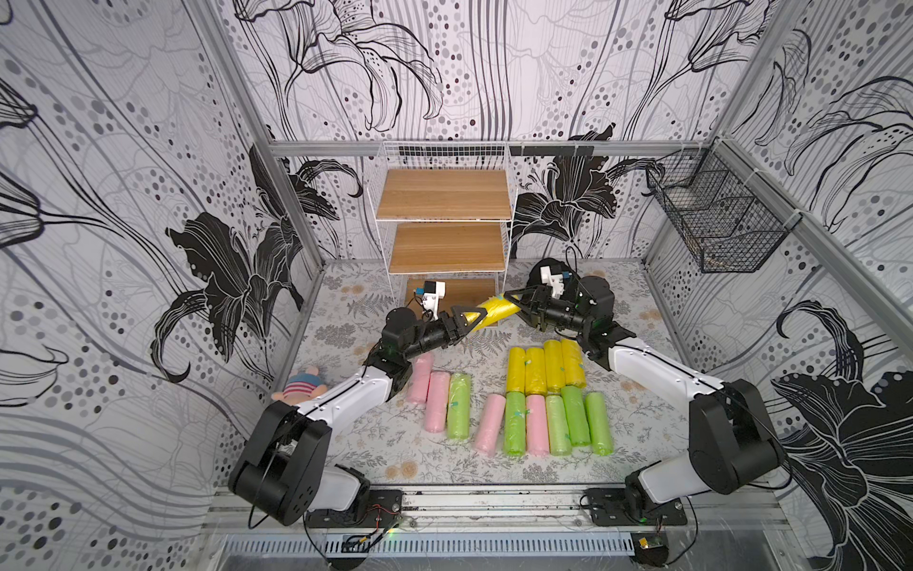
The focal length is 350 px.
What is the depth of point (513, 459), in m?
0.824
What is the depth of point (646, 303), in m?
1.120
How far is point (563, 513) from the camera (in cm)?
75.2
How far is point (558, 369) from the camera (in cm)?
93.5
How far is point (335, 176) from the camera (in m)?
1.019
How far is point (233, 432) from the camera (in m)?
0.843
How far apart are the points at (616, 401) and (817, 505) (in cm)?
39.3
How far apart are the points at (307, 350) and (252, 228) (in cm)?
36.6
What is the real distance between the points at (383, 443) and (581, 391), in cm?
52.4
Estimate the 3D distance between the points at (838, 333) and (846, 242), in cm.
16.4
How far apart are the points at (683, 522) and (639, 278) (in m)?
0.719
